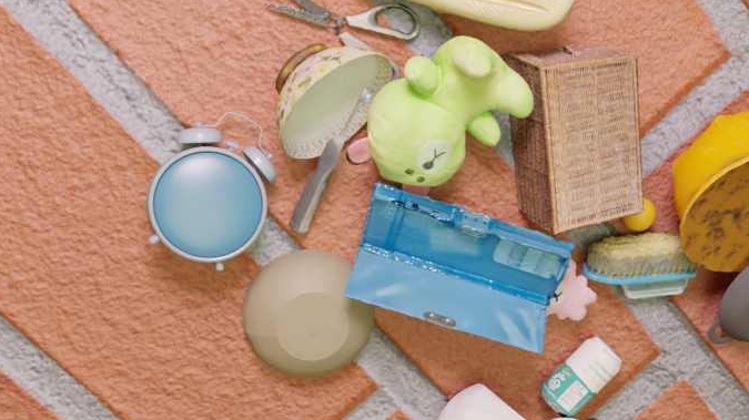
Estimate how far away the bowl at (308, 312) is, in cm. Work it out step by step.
Opposite edges: (242, 312), (373, 312)
Actual size across the view ≈ 14.9 cm
Size in pixels = 373 − 242 = 131 px
Focal length ≈ 1020 px
Distance = focal length × actual size ÷ size in pixels = 1020 × 14.9 ÷ 131 = 116.0 cm
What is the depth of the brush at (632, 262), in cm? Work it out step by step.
Opposite edges: (584, 274), (694, 263)
Actual size across the view ≈ 13.2 cm
Size in pixels = √((694 − 584)² + (274 − 263)²) = 111 px
Distance = focal length × actual size ÷ size in pixels = 1020 × 13.2 ÷ 111 = 121.3 cm
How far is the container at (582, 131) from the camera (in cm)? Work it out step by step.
Opposite edges: (562, 49), (562, 233)
Actual size across the view ≈ 20.4 cm
Size in pixels = 233 − 49 = 184 px
Distance = focal length × actual size ÷ size in pixels = 1020 × 20.4 ÷ 184 = 113.1 cm
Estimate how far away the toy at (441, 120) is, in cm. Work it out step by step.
Opposite edges: (378, 173), (506, 63)
Actual size across the view ≈ 17.9 cm
Size in pixels = √((506 − 378)² + (173 − 63)²) = 169 px
Distance = focal length × actual size ÷ size in pixels = 1020 × 17.9 ÷ 169 = 108.0 cm
